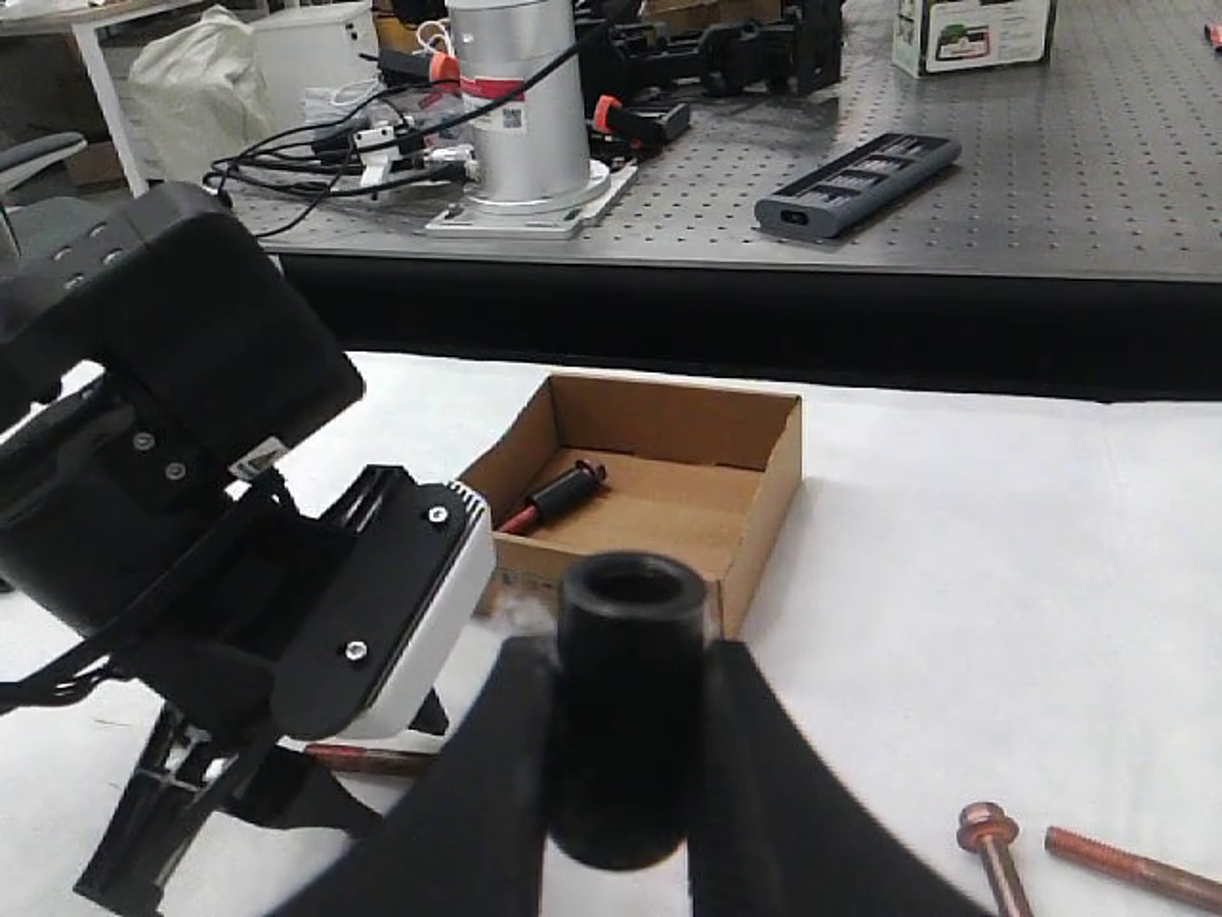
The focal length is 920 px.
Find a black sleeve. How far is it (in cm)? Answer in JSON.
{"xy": [627, 648], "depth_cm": 9.9}
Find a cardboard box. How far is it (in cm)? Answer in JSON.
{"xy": [764, 499], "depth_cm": 43.3}
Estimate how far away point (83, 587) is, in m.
0.233
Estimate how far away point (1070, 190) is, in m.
0.686
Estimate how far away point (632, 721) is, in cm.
10.1
